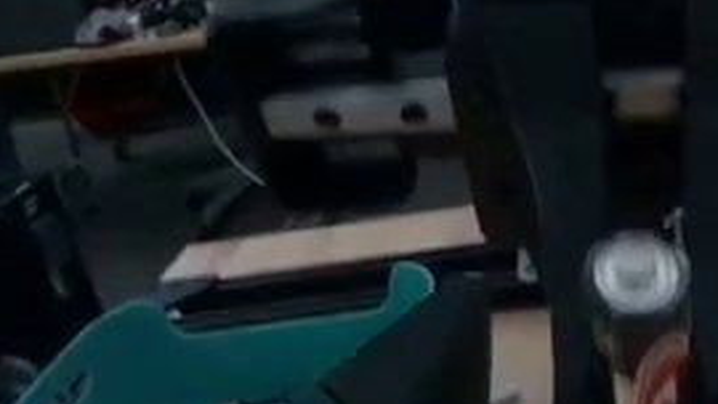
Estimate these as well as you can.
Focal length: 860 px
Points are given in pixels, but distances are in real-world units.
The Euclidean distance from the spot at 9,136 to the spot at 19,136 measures 20.3 inches.
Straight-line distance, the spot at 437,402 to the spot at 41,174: 94.7 inches.
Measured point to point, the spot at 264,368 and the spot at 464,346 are 18.5 inches apart.
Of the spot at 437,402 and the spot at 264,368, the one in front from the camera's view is the spot at 437,402.
